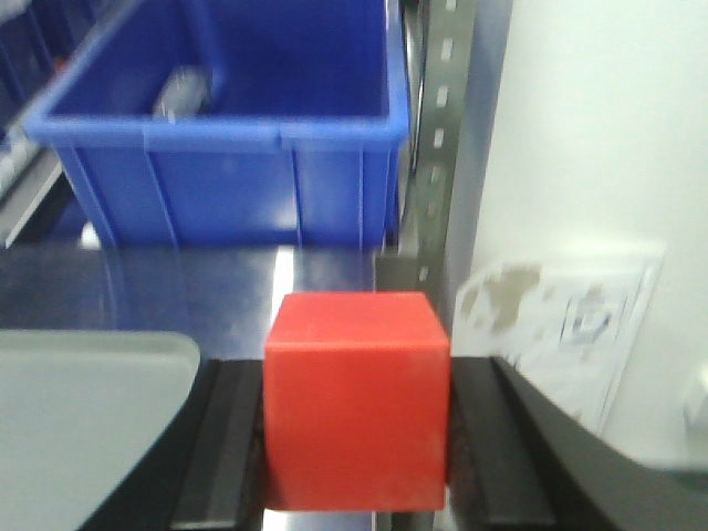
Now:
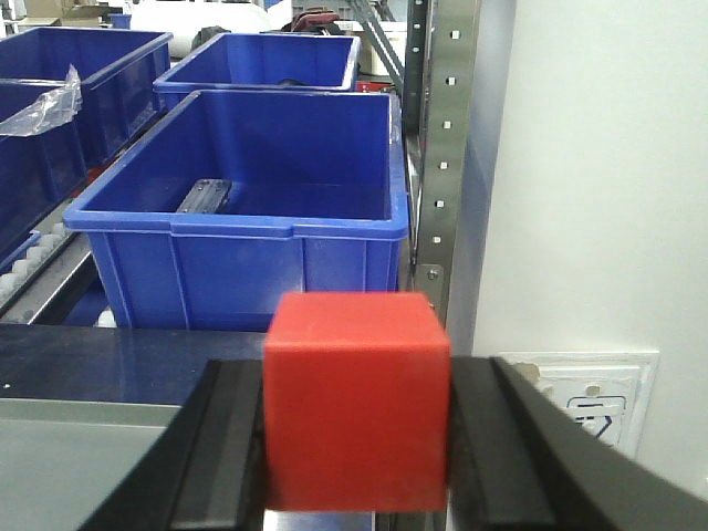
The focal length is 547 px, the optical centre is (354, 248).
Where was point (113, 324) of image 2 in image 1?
[97, 245]
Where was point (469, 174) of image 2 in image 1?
[476, 60]
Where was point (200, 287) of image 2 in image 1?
[185, 203]
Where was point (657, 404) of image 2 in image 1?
[658, 299]
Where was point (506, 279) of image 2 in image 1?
[512, 178]
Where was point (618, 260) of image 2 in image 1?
[634, 156]
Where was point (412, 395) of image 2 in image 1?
moved
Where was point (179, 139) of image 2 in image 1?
[149, 27]
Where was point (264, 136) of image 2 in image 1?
[246, 19]
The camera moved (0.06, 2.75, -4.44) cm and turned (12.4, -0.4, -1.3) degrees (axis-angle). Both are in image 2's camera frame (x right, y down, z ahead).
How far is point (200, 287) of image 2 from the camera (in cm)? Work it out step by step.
In image 1: (185, 203)
Lens distortion: small
With the camera's turn undone = (185, 203) rotated by (-12.4, 0.4, 1.3) degrees = (188, 318)
Disparity in y = 318 - 287 = 31 px
Pixels from centre = 318 - 248 = 70 px
Depth = (focal length * move down - pixels from centre * move ahead) / disparity = (547 * 2.75 - 70 * (-4.44)) / 31 = (1504.25 - (-310.8)) / 31 = 1815.05 / 31 = 58.5 cm
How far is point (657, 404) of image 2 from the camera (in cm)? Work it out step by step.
In image 1: (658, 299)
Lens distortion: small
With the camera's turn undone = (658, 299) rotated by (-12.4, 0.4, 1.3) degrees = (675, 431)
Disparity in y = 431 - 404 = 27 px
Pixels from centre = 431 - 248 = 183 px
Depth = (focal length * move down - pixels from centre * move ahead) / disparity = (547 * 2.75 - 183 * (-4.44)) / 27 = (1504.25 - (-812.52)) / 27 = 2316.77 / 27 = 85.8 cm
